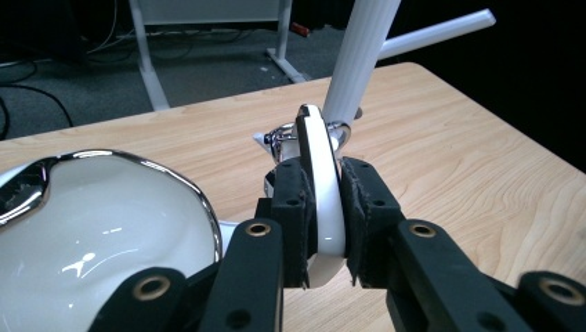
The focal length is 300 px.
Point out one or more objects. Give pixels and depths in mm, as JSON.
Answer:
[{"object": "side peg", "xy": [442, 32], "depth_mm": 139}, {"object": "glossy white cup", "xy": [89, 234], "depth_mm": 201}]

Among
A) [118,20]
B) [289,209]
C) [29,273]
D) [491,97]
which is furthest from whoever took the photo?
[118,20]

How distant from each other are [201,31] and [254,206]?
2.037m

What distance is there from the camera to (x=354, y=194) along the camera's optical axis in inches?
3.39

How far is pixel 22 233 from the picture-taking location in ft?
0.560

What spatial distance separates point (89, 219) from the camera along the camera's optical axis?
0.199 metres

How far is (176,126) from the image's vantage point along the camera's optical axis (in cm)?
36.7

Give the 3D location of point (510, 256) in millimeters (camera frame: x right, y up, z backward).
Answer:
(226, -94, -309)

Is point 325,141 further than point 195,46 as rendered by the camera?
No

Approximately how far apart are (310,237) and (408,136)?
0.378 meters

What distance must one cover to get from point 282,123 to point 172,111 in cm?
14.4

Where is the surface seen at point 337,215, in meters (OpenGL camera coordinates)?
(0.013, -0.014, -0.089)

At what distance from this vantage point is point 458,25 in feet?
0.443

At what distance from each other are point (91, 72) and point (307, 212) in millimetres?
1885

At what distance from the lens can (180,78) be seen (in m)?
1.630

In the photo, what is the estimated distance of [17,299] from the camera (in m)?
0.171

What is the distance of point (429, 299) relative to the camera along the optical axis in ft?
0.180

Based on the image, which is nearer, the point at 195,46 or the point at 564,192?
the point at 564,192
